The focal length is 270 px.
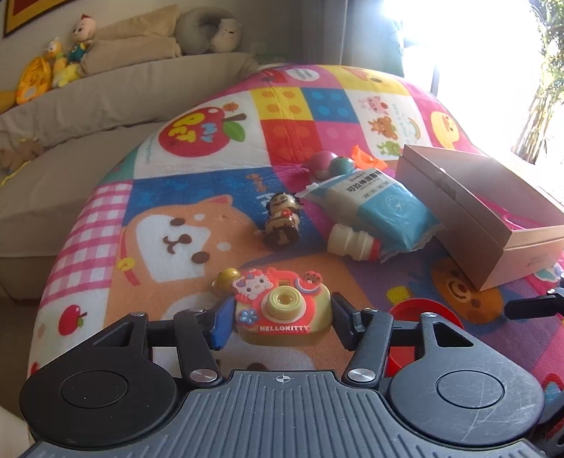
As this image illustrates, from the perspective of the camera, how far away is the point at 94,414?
0.038m

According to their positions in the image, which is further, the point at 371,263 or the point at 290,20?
the point at 290,20

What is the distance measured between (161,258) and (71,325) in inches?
3.98

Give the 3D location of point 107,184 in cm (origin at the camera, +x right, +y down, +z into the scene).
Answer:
(-23.5, -6.1, 30.4)

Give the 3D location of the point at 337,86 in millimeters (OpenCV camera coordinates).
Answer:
(118, -303, 501)

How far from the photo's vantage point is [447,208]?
0.777 ft

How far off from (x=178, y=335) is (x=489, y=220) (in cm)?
23.8

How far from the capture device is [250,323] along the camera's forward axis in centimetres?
11.6

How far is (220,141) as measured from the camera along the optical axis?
0.377 metres

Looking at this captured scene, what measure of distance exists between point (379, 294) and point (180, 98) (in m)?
1.077

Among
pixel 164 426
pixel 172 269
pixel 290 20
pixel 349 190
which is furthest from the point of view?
pixel 290 20

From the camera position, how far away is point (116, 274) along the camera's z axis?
0.641 feet

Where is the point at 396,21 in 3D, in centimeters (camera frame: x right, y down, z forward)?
(68.5, -125.2, 113.8)

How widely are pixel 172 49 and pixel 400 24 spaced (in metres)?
1.377

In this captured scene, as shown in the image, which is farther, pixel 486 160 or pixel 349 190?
pixel 486 160

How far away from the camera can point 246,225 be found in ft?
0.869

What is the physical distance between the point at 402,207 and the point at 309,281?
13.6cm

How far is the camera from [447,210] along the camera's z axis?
23.6 cm

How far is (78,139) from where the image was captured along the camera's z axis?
0.842 m

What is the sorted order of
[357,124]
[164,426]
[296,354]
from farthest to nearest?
[357,124] > [296,354] > [164,426]

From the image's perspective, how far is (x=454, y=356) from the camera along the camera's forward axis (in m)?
0.060

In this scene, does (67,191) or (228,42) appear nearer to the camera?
(67,191)

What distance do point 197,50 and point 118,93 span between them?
38.5cm
